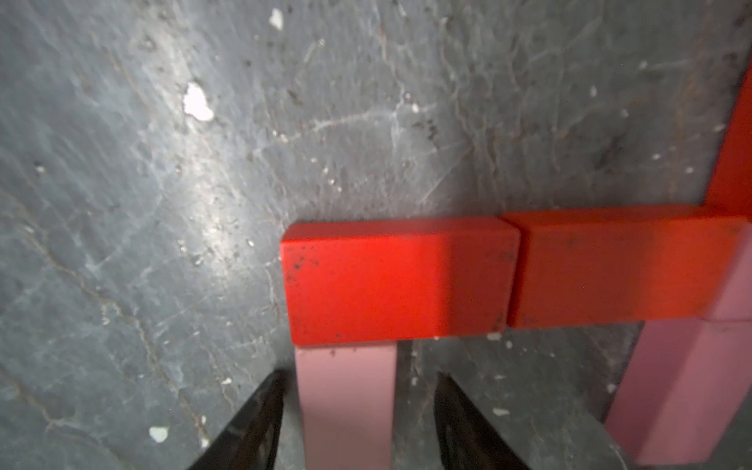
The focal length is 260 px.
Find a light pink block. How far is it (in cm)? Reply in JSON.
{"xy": [345, 406], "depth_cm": 8.3}
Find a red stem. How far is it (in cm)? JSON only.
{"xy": [398, 281], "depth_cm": 6.9}
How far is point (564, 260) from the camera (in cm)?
7.0
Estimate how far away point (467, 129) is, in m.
0.072
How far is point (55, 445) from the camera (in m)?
0.100
